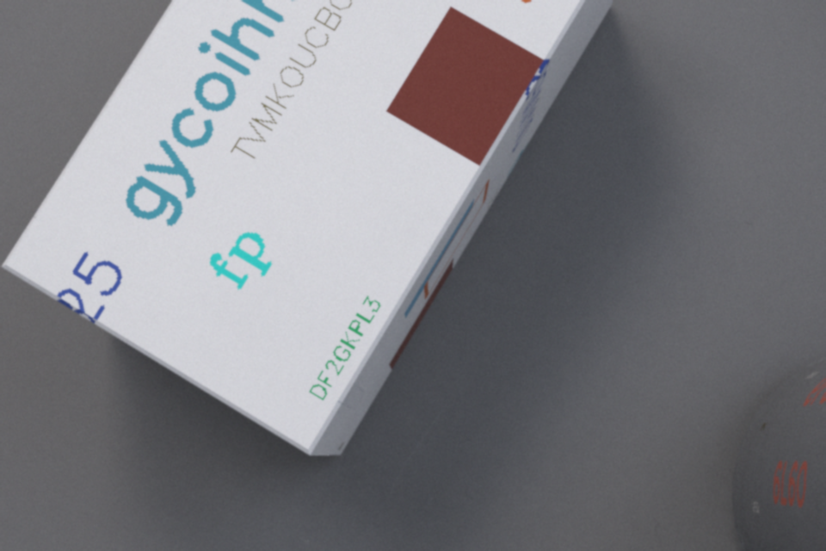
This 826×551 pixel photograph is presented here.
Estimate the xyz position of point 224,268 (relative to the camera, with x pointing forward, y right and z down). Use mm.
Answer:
(253, -35, -1)

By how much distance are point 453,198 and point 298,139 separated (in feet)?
0.103

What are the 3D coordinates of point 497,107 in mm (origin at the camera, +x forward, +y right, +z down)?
(256, 16, -32)

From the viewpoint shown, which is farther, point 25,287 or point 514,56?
point 25,287

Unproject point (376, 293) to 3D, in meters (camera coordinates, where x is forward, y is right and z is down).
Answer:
(0.252, -0.007, 0.003)

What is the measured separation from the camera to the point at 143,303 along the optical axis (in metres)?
0.252

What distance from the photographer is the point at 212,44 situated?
0.848ft

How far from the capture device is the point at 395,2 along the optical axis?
259 mm

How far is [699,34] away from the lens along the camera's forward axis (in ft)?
1.119

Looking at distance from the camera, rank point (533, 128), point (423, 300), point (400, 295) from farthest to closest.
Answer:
point (533, 128), point (423, 300), point (400, 295)

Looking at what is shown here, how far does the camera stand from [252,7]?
25.9 cm

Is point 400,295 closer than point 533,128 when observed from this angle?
Yes

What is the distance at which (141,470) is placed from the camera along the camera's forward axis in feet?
1.080

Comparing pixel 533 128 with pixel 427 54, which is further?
pixel 533 128

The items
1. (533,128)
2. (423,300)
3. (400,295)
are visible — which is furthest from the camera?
(533,128)

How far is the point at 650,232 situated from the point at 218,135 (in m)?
0.125

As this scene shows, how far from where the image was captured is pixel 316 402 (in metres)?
0.249

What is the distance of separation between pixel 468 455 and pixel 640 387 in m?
0.045

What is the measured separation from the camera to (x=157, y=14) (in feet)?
1.129

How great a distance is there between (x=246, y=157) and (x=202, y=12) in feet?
0.097

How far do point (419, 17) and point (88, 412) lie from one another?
0.137 meters

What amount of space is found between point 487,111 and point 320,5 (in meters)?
0.038

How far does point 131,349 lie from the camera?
333 millimetres
